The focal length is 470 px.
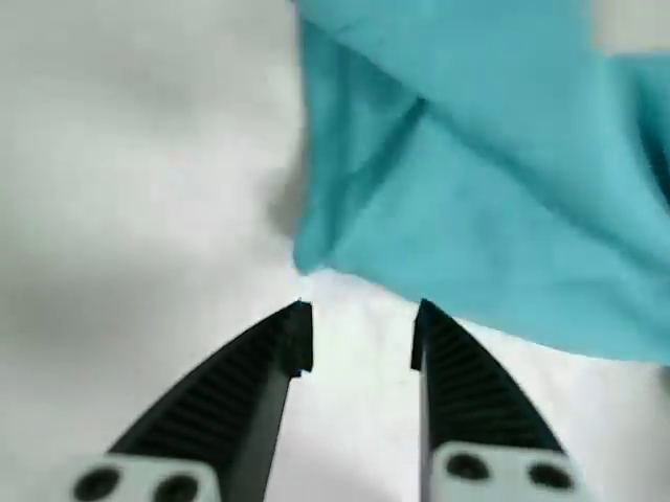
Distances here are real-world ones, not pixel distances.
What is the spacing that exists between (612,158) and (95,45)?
178 millimetres

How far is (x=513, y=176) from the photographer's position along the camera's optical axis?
17.4 centimetres

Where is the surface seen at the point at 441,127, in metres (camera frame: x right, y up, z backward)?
(0.037, 0.043, -0.163)

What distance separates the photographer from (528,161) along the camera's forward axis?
16.8 centimetres

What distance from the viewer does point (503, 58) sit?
0.152m

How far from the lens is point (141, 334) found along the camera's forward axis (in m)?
0.203

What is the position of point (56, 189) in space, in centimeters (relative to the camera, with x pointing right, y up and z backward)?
(-10.2, 2.2, -17.3)

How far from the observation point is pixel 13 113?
0.161m

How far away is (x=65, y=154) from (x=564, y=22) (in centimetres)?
17.2

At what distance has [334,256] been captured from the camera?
181 millimetres

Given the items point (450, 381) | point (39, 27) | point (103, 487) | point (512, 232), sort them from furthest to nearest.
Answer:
point (512, 232) > point (39, 27) > point (450, 381) > point (103, 487)

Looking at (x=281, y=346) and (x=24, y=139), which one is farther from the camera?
(x=24, y=139)

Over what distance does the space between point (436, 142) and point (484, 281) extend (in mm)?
61

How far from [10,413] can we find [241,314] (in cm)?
12.4

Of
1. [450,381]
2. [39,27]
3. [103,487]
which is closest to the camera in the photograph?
[103,487]

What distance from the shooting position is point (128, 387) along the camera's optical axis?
0.216m

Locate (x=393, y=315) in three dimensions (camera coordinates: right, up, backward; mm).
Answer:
(25, -28, -202)

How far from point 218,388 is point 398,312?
117mm

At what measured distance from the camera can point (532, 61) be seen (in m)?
0.153

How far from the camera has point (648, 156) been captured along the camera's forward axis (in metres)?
0.167

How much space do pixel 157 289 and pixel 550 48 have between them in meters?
0.168

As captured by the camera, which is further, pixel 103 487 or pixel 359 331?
pixel 359 331

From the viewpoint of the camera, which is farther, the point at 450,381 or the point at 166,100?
the point at 166,100
